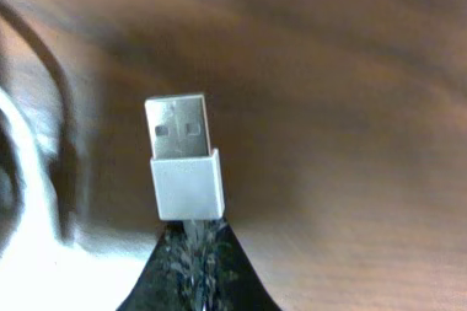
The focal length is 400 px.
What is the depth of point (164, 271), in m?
0.076
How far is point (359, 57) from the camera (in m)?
0.098
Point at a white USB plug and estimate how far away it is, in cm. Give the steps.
Location: (184, 161)
Endpoints: (177, 96), (191, 219)
Size in pixels = √((191 - 177)² + (219 - 96)²) = 124 px
Actual size ≈ 2.7 cm
Depth = focal length · actual size / size in pixels = 400 · 2.7 / 124 = 8.7 cm
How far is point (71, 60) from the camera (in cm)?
9.4
